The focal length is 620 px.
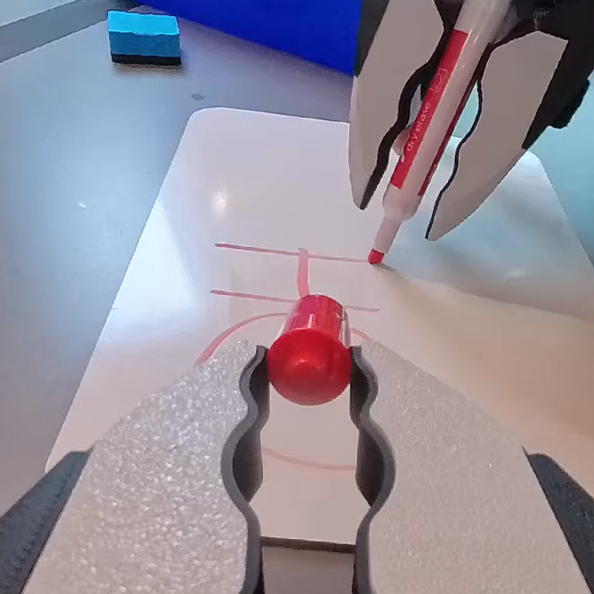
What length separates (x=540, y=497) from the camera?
0.271 ft

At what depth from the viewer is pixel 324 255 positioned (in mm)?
310

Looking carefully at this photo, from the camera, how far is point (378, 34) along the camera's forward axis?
0.277 meters

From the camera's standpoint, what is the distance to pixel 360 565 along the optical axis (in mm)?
72

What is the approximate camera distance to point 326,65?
0.534 meters

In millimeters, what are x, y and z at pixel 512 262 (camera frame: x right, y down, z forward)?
(112, -15, 323)

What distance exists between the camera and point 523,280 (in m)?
0.310

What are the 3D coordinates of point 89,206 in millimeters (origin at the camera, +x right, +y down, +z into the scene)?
(-104, -42, 323)

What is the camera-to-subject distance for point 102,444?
95 millimetres

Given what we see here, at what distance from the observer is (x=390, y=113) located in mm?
281
